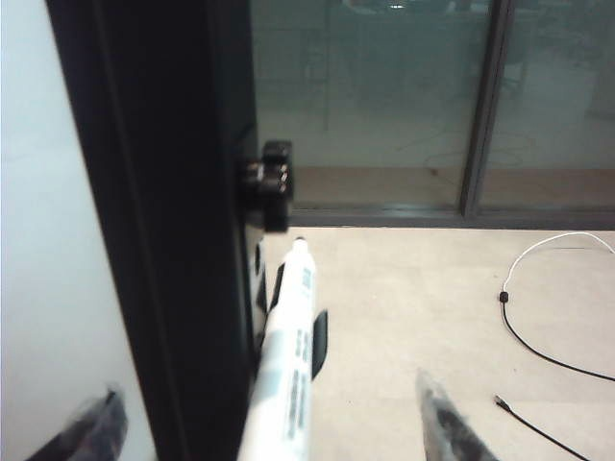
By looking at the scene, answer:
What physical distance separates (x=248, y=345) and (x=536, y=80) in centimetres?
176.0

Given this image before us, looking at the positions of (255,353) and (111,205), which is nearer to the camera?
(111,205)

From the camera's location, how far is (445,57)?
1.545m

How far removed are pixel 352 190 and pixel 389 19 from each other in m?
0.644

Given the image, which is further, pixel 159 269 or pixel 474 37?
pixel 474 37

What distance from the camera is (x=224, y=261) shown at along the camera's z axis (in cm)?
9.4

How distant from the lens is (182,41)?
0.073m

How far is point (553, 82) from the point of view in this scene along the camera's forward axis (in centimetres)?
156.8

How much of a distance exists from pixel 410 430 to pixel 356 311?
441 mm

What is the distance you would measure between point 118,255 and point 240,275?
29 millimetres

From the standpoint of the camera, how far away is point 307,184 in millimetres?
1800

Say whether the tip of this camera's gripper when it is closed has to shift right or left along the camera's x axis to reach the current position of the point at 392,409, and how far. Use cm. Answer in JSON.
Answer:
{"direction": "right", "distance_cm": 20.5}

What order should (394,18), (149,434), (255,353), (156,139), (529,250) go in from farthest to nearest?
(529,250) → (394,18) → (149,434) → (255,353) → (156,139)

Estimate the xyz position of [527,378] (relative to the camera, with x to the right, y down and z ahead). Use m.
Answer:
(0.571, 0.400, 1.173)

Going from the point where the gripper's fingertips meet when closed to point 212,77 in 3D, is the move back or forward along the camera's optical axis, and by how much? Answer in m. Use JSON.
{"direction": "back", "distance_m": 0.020}

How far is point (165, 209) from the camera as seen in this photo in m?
0.089

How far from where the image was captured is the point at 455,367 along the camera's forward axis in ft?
3.958

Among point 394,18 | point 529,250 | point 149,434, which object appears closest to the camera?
point 149,434

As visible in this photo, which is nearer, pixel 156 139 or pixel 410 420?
pixel 156 139

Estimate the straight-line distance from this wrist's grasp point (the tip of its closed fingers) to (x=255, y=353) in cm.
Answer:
2.2

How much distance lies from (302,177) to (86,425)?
1.715 meters

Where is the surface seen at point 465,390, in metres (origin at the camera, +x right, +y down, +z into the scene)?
(0.394, 0.417, 1.135)

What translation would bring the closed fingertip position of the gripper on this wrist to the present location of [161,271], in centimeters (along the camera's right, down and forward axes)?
(-2.4, -2.8, 0.1)

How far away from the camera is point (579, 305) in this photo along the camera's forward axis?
56.94 inches

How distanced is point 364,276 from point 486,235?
627mm

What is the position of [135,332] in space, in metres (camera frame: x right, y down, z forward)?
(-0.046, 0.027, 0.114)

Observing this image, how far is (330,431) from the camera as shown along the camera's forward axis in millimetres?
1030
